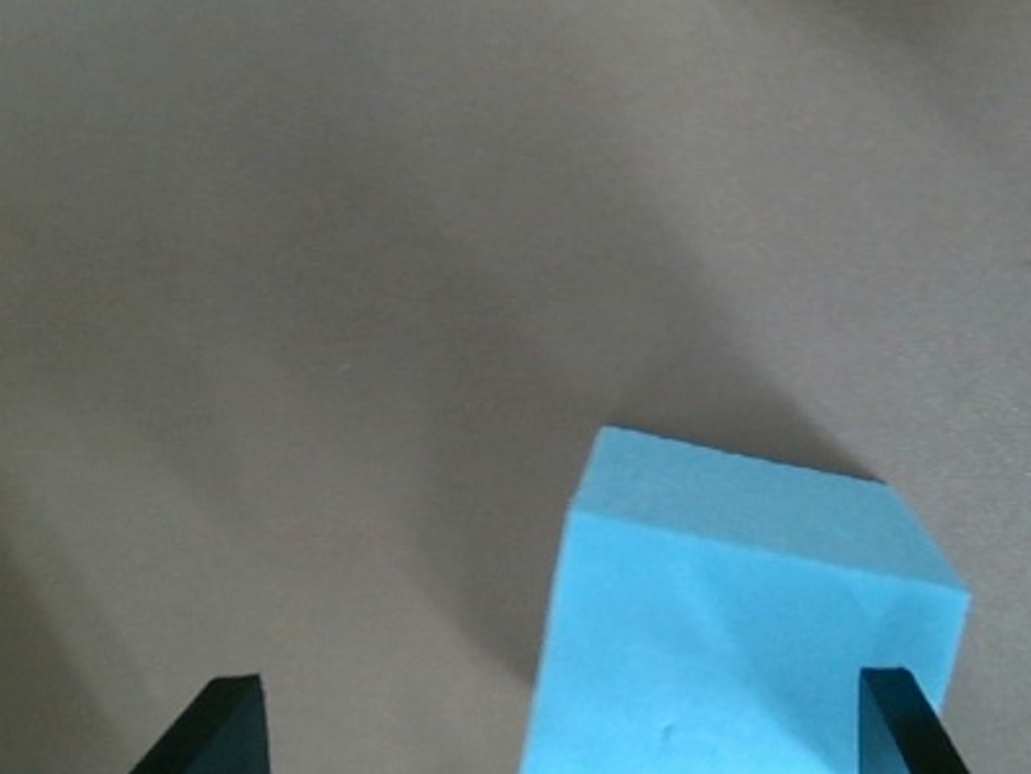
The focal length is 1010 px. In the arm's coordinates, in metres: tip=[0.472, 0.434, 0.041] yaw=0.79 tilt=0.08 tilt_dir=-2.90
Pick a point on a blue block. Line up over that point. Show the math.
Blue block: pixel (720, 710)
Spot straight below the gripper: (563, 689)
Gap right in the picture ≈ 0.025 m
Gap up in the picture ≈ 0.003 m
Picture right, in the arm's axes = (cos(yaw), sin(yaw)) = (cos(0.79), sin(0.79)) = (0.704, 0.710)
Picture up, in the arm's axes = (-sin(yaw), cos(yaw)) = (-0.710, 0.704)
Move = gap right × picture right + gap up × picture up = 0.025 × (0.704, 0.710) + 0.003 × (-0.710, 0.704) = (0.015, 0.020) m
Goal = tip + move = (0.472, 0.434) + (0.015, 0.020) = (0.487, 0.454) m
Length of the move = √(0.015² + 0.020²) = 0.025 m
Lined up before the move (within 0.02 m)? 0.025 ≥ 0.02, so no
